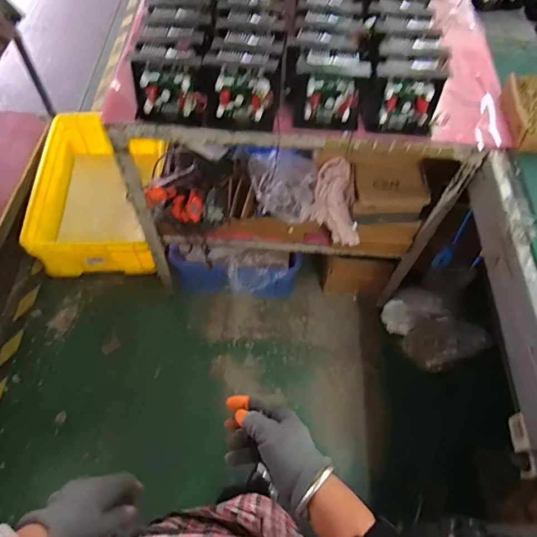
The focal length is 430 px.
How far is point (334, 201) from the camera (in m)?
1.08
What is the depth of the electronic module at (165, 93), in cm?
82.2
